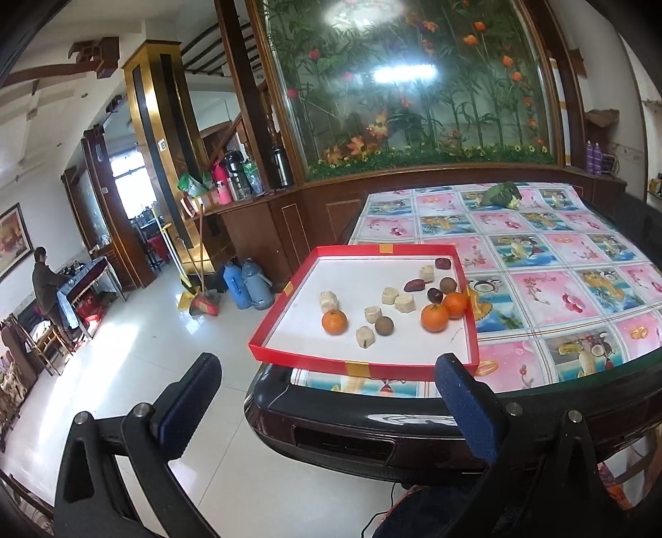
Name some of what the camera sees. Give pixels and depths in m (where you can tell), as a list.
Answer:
- person [45, 285]
- table [537, 298]: 0.276 m
- green leafy vegetable [500, 195]: 0.558 m
- shallow red tray [359, 366]: 0.244 m

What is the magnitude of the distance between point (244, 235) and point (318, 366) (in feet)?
5.331

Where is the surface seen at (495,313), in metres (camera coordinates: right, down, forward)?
(0.221, 0.044, 0.284)

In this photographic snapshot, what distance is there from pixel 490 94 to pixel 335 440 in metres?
1.782

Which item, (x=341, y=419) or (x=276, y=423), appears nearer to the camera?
(x=341, y=419)

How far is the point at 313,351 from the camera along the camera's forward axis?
0.980 feet

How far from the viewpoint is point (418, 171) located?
1.318 m

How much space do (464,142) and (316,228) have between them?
1137 millimetres

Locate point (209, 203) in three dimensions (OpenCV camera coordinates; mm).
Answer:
(-927, -596, 1778)

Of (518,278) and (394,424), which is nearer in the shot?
(394,424)

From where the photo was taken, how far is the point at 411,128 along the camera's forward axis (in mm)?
1279

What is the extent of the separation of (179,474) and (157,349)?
114.4 centimetres

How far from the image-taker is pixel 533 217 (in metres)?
0.488

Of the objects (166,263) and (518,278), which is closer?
(518,278)

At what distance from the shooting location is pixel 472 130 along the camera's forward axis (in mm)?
1167

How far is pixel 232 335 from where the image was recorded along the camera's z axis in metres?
1.631

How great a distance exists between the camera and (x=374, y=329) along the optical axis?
30.8 centimetres

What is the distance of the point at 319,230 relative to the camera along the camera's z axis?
1.729 m
